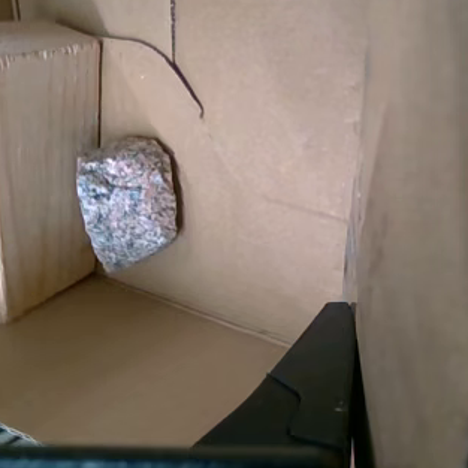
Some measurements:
Calculate the distance from the wooden block to the rock. [millimetres] Tell me briefly.
Best guess: 50mm.
Looking at the rock, how wide is it? [millimetres] Tell me briefly.
I'd estimate 42mm.
